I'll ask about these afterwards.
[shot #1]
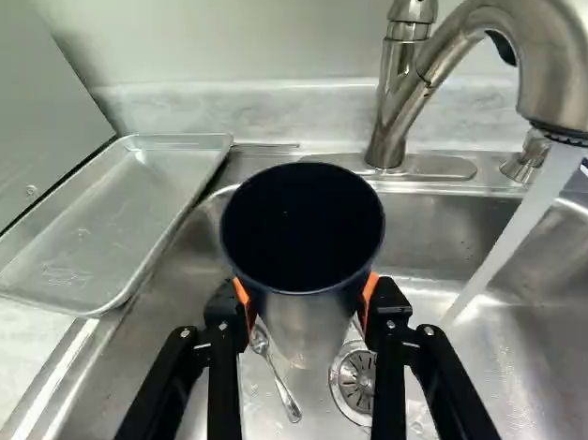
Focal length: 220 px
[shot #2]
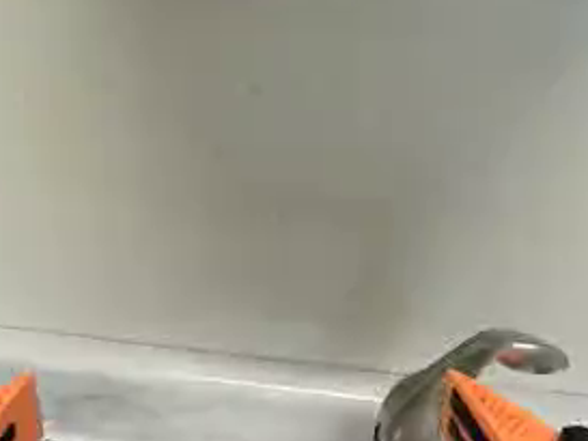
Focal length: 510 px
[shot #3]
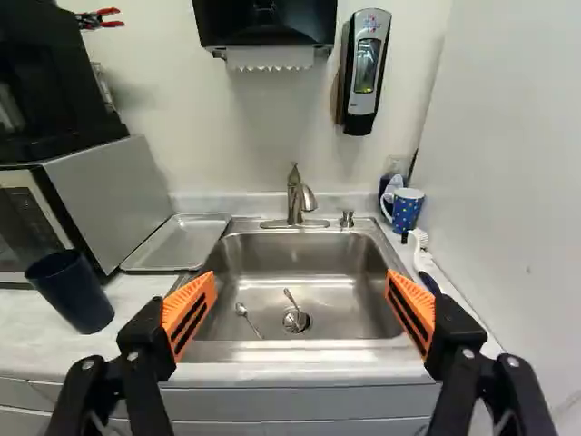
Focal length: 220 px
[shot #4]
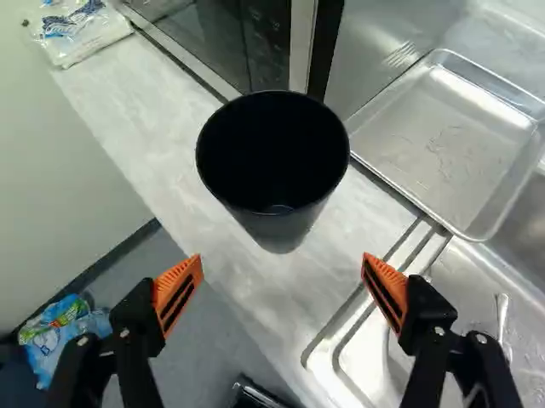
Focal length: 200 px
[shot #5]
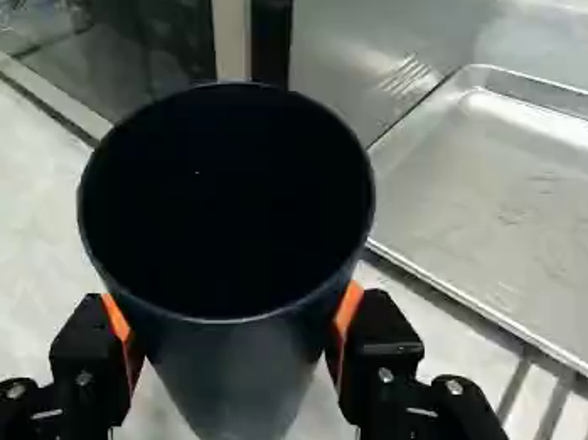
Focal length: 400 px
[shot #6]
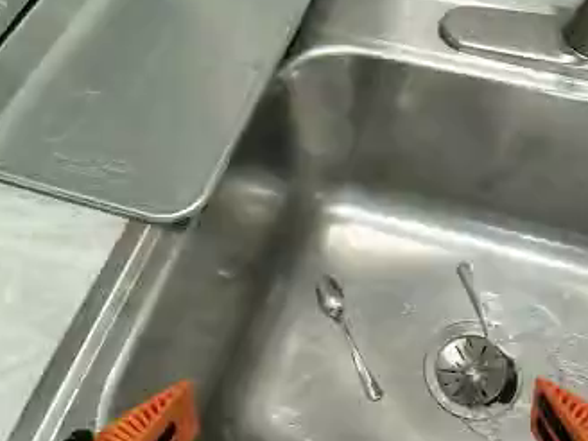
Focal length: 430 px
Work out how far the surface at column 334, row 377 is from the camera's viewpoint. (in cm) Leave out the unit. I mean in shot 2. 37.7
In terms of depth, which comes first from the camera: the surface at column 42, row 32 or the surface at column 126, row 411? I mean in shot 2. surface at column 42, row 32
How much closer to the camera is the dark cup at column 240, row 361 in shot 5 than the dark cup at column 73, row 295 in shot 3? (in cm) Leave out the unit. 29.5
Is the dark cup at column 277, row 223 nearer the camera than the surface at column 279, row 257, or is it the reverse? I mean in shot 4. dark cup at column 277, row 223
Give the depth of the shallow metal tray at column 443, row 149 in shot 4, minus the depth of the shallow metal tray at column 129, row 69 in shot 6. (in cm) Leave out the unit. -12.3
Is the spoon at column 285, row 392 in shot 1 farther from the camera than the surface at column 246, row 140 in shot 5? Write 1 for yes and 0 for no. 1
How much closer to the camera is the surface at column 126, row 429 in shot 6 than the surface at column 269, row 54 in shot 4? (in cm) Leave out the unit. 4.4
